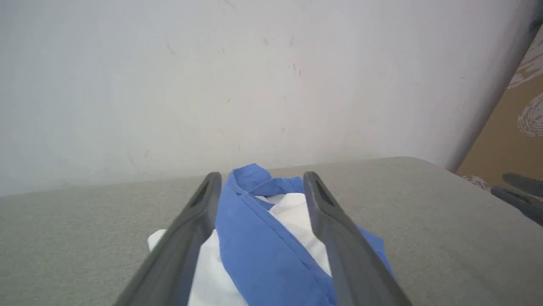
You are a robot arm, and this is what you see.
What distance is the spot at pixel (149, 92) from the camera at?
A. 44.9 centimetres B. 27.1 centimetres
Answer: A. 44.9 centimetres
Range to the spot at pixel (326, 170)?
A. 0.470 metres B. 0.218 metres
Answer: A. 0.470 metres
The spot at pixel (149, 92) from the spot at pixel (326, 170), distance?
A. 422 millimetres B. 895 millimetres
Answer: A. 422 millimetres
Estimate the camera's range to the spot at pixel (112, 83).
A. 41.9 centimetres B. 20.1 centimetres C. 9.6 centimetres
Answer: A. 41.9 centimetres
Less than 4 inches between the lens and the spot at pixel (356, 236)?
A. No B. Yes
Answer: B. Yes
